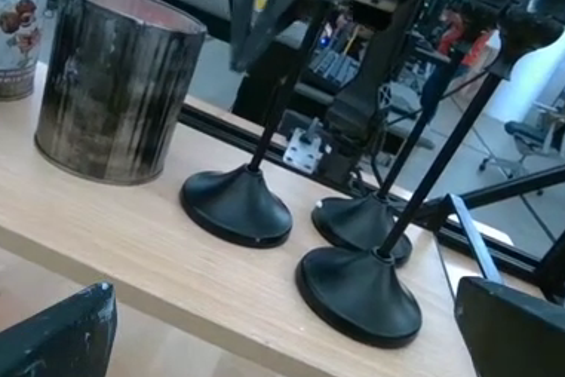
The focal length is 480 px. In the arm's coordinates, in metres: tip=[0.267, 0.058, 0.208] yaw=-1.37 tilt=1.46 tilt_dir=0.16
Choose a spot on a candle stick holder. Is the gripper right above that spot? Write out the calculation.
Candle stick holder: pixel (355, 291)
Going straight down, the gripper lands: below the image
Error right in the image ≈ 0.067 m
Error up in the image ≈ 0.097 m
Image right, in the arm's axes = (cos(yaw), sin(yaw)) = (cos(-1.37), sin(-1.37)) = (0.199, -0.980)
Image up, in the arm's axes = (-sin(yaw), cos(yaw)) = (0.980, 0.199)
Move = error right · image right + error up · image up = 0.067 · (0.199, -0.980) + 0.097 · (0.980, 0.199) = (0.108, -0.046) m
Target = tip + move = (0.267, 0.058) + (0.108, -0.046) = (0.375, 0.012) m
Distance to move = √(0.108² + (-0.046)²) = 0.117 m
Lined up (within 0.02 m)? 0.117 ≥ 0.02, so no
